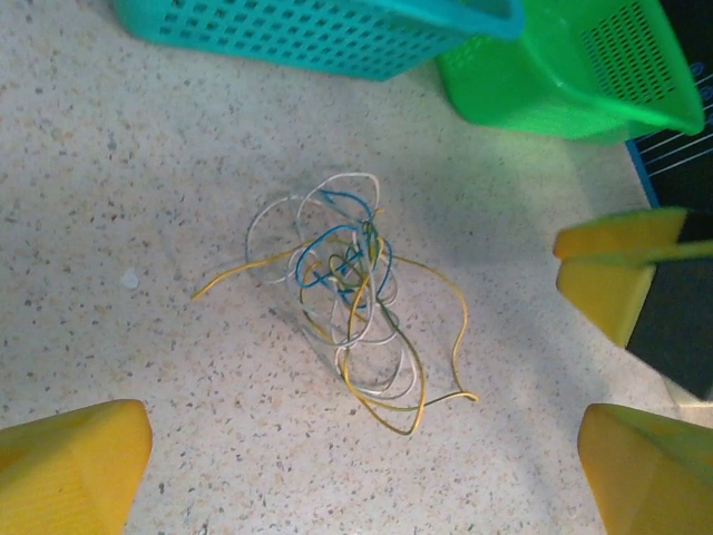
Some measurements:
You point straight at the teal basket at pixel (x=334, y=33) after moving 1.8 cm left and 8.0 cm up.
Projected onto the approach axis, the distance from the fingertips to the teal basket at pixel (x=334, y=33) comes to 22.1 cm.
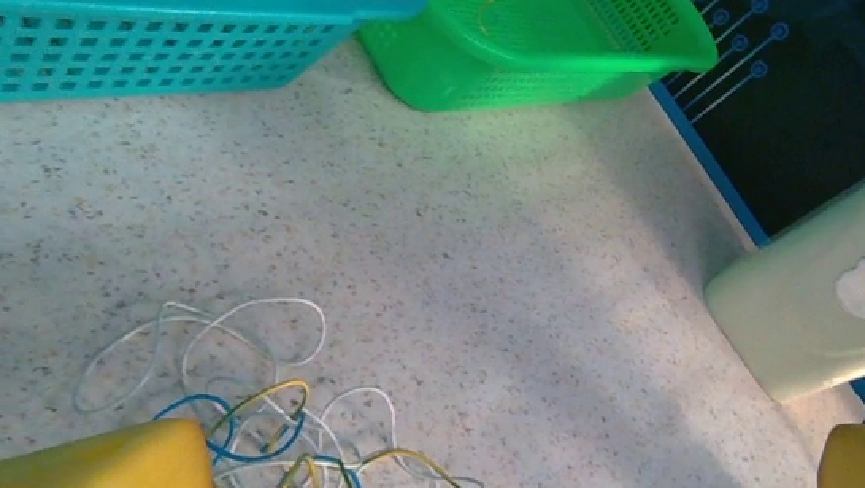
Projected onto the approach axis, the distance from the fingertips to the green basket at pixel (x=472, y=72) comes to 31.7 cm.
